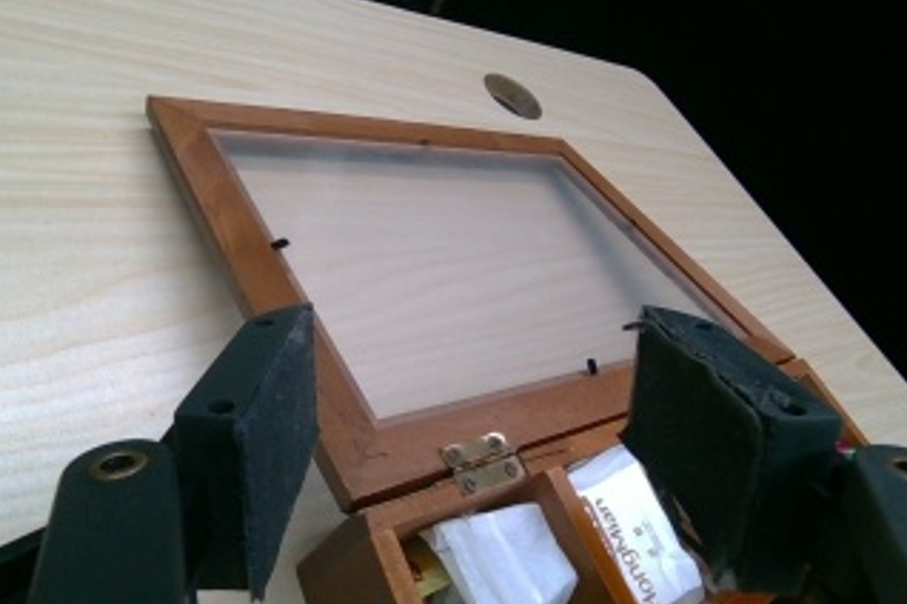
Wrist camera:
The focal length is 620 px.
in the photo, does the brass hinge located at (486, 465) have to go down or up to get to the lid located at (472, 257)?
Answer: up
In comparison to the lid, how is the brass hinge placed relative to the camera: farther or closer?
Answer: closer
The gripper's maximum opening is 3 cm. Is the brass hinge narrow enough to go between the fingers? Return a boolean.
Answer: True
